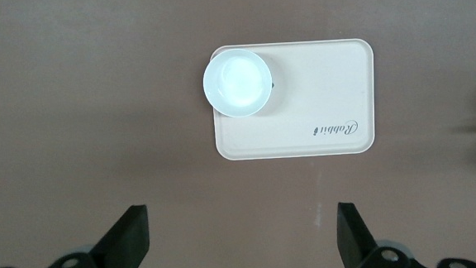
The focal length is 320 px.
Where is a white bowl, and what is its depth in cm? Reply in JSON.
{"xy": [237, 77], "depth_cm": 59.3}
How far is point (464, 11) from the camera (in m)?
0.60
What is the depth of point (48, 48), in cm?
60.1
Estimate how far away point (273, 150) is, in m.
0.63
